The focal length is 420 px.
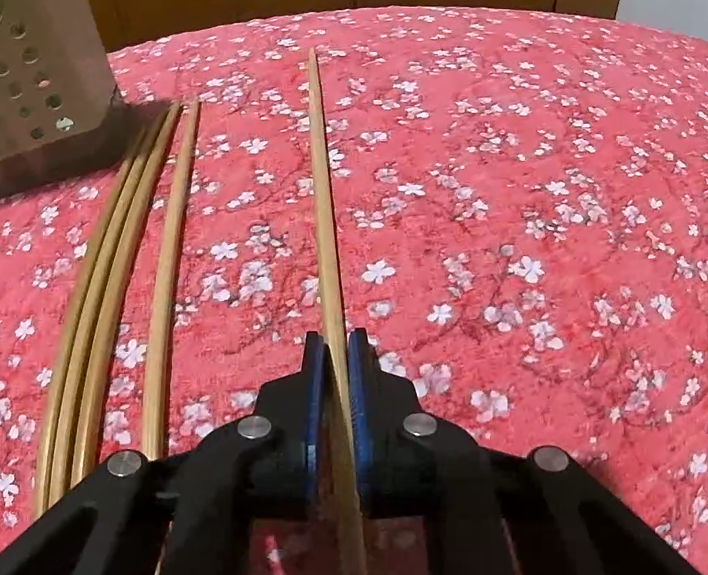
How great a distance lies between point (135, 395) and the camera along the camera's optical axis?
126 millimetres

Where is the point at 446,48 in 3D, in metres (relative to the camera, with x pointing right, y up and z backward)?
(0.064, 0.159, -0.247)

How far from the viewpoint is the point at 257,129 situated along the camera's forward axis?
199 millimetres

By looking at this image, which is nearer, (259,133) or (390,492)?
(390,492)

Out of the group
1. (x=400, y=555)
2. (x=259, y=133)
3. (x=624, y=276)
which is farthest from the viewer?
(x=259, y=133)

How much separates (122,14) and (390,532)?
1435 millimetres

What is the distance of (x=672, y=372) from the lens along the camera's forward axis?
12.2cm

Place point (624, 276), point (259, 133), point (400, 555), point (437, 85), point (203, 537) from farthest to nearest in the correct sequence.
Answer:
1. point (437, 85)
2. point (259, 133)
3. point (624, 276)
4. point (400, 555)
5. point (203, 537)

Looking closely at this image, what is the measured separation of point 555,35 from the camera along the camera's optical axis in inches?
10.65

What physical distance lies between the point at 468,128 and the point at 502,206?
5.5cm

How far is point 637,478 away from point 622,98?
0.24 meters

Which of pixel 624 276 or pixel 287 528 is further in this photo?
pixel 624 276

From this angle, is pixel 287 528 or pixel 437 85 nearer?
pixel 287 528

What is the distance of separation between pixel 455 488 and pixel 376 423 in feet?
0.08

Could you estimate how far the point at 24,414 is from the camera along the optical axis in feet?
0.39

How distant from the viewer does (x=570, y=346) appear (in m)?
0.13

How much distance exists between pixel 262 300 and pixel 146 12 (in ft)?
4.37

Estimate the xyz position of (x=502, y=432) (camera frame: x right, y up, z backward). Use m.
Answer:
(0.045, -0.045, -0.119)

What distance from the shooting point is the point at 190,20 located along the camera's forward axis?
1.05m

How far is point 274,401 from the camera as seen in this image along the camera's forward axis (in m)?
0.09

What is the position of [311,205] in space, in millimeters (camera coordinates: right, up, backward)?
(-17, 34, -170)

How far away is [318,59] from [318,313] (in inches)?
7.04

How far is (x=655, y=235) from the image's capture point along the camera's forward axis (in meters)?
0.16
